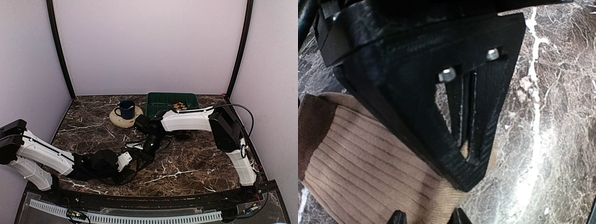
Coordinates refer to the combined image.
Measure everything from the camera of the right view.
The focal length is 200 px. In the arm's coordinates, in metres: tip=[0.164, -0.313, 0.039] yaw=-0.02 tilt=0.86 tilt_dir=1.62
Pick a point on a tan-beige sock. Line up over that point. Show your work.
Tan-beige sock: at (355, 170)
Spot straight below the gripper: (428, 217)
Gap right in the picture ≈ -0.052 m
Gap up in the picture ≈ 0.029 m
Picture right, in the arm's axes = (cos(yaw), sin(yaw)) = (cos(-0.02), sin(-0.02)) = (1.000, -0.020)
Picture up, in the arm's axes = (-sin(yaw), cos(yaw)) = (0.020, 1.000)
Move = gap right * picture right + gap up * picture up = -0.052 * (1.000, -0.020) + 0.029 * (0.020, 1.000) = (-0.051, 0.030) m
Goal = tip + move = (0.164, -0.313) + (-0.051, 0.030) = (0.113, -0.283) m
Distance to move = sqrt((-0.051)^2 + 0.030^2) = 0.059 m
Lined up to begin with (within 0.02 m)? 0.059 >= 0.02, so no
